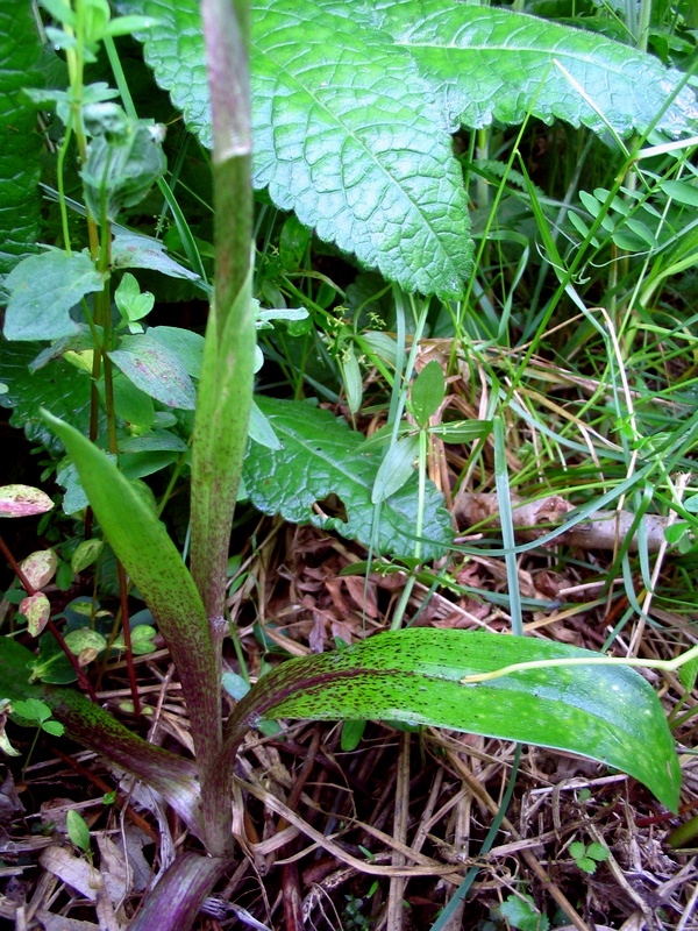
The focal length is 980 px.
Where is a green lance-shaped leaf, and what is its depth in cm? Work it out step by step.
Location: (478, 709)
Edges: (269, 674), (667, 726)
Span in pixels = √((667 - 269)² + (726 - 674)²) = 401 px
Real span ≈ 8.2 cm
Distance from the camera = focal length × real span / span in pixels = 980 × 8.2 / 401 = 20.0 cm
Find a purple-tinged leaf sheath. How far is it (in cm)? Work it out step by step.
Location: (155, 583)
Edges: (50, 416), (214, 758)
Span in pixels = √((214 - 50)² + (758 - 416)²) = 379 px
Real span ≈ 7.2 cm
Distance from the camera = focal length × real span / span in pixels = 980 × 7.2 / 379 = 18.6 cm
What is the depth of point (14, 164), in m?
0.23
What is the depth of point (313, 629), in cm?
26.8
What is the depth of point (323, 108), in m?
0.25
